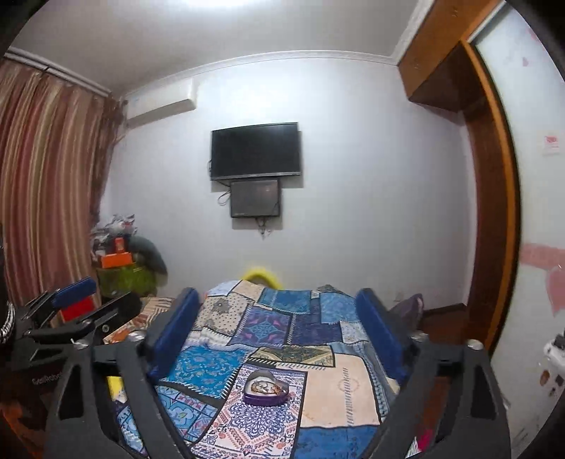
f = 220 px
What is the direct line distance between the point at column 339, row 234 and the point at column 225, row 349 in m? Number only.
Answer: 1.3
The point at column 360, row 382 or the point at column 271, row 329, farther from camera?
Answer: point at column 271, row 329
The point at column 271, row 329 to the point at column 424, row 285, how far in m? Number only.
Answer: 1.6
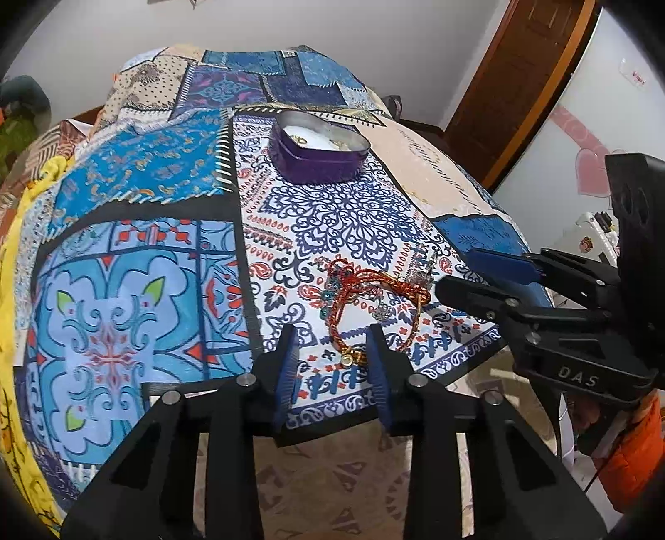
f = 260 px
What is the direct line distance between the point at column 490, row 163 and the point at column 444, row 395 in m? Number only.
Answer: 2.0
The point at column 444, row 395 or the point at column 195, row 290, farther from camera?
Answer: point at column 195, row 290
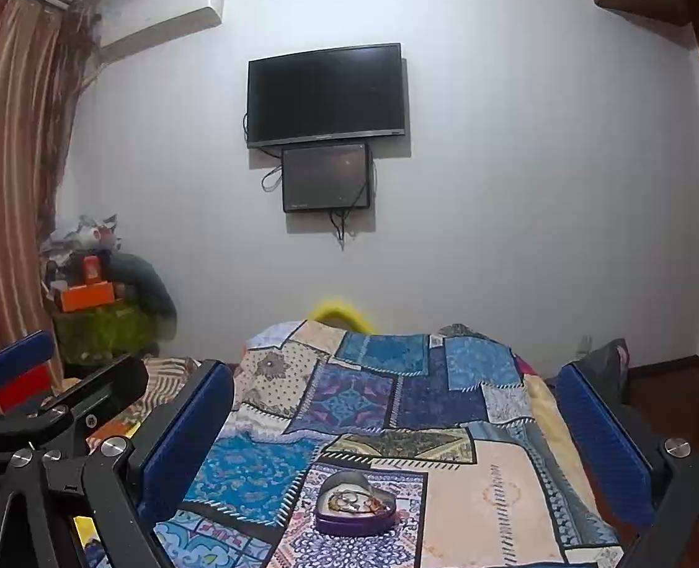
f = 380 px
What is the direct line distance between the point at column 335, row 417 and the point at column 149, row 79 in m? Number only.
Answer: 2.1
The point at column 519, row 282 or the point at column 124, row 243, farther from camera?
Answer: point at column 124, row 243
